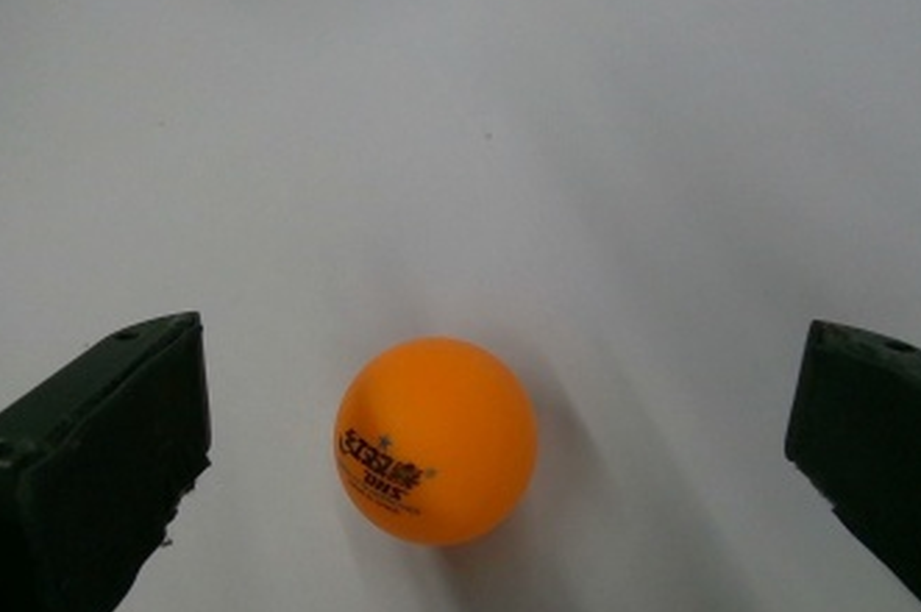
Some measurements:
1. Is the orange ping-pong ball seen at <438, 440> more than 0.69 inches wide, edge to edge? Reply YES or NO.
YES
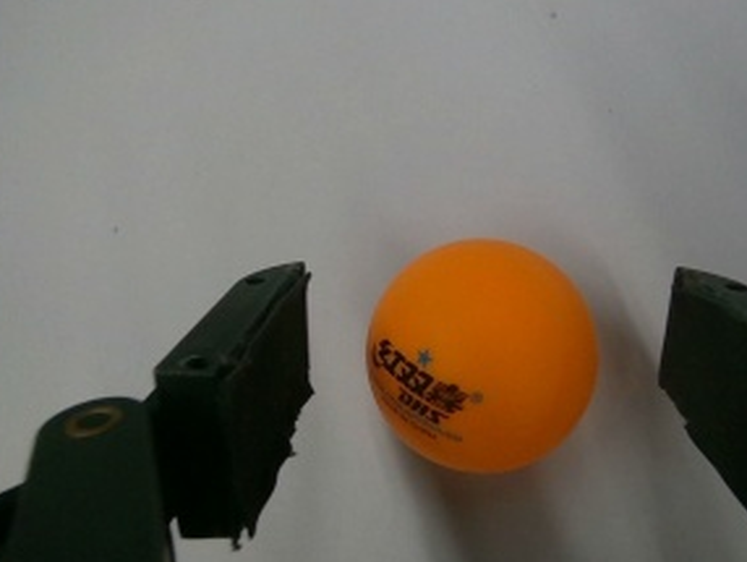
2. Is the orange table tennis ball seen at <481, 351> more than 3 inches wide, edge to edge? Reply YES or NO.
NO
